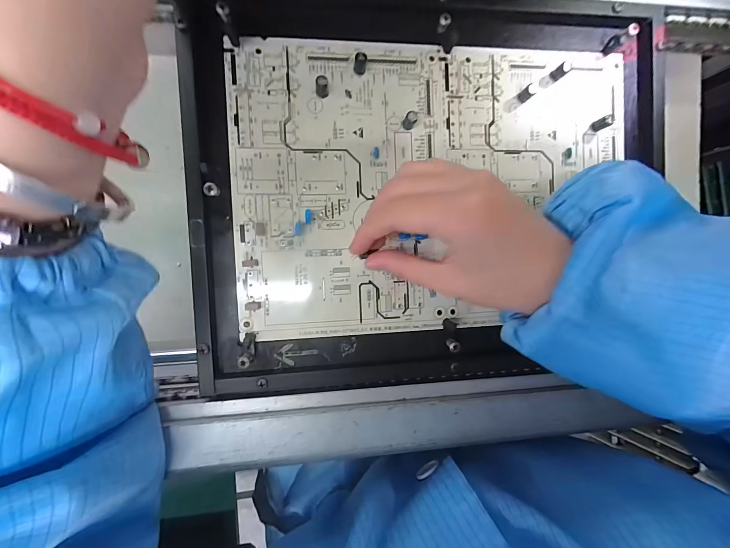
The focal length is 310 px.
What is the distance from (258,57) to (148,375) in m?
0.20

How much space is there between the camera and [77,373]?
113mm

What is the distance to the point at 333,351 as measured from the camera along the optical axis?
216mm

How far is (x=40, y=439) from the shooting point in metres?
0.12

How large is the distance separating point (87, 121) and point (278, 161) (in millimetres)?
124

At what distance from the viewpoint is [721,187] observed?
49.2 cm

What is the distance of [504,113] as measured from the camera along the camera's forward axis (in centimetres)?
22.6

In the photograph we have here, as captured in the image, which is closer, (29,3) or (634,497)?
(29,3)

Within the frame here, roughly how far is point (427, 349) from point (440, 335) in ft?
0.04

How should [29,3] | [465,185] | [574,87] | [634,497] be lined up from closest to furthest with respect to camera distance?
[29,3] < [465,185] < [634,497] < [574,87]

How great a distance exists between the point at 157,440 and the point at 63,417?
2.66 inches

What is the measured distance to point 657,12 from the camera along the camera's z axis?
22.7 centimetres

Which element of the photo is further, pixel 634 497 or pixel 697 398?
pixel 634 497

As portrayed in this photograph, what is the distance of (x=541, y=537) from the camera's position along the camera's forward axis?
16.3 cm

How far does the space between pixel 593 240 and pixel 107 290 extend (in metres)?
0.20

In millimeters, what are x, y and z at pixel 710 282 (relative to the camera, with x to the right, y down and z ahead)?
(162, 4, 147)

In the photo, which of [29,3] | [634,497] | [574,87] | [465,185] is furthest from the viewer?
[574,87]

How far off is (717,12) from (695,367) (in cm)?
29.1

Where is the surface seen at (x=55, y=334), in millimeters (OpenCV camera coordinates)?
(-97, 19, 98)

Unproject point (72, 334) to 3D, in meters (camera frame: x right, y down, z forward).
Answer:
(-0.096, 0.020, 0.103)

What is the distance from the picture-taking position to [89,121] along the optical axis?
0.294 ft

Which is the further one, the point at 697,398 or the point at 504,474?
the point at 504,474

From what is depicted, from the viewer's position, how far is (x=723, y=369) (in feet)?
0.51
